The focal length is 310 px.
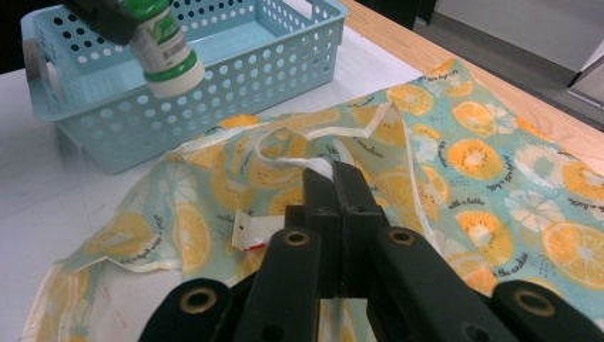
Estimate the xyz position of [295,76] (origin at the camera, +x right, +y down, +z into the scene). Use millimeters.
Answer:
(-6, -101, 332)

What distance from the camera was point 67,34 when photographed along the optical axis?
0.366m

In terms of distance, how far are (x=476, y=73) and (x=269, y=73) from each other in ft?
0.919

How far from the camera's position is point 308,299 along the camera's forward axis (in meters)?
0.054

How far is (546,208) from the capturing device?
0.258m

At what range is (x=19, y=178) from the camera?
0.297m

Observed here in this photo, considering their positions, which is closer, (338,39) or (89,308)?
(89,308)

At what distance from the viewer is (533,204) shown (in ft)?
0.856

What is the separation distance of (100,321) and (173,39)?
0.197m

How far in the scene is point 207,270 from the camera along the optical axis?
22.7cm

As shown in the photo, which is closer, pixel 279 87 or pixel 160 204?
pixel 160 204

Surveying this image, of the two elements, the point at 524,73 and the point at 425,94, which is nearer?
the point at 425,94

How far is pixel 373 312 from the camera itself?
75 mm

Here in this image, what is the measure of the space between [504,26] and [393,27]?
1.284 metres

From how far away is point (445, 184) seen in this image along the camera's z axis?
0.903 ft

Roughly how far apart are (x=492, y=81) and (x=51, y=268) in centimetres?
49.2

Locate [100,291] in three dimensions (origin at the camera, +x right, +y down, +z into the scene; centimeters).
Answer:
(-14.8, 8.9, 22.7)

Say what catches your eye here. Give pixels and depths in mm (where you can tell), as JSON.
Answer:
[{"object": "bottle", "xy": [165, 47], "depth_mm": 189}, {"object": "bag", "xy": [285, 157]}]
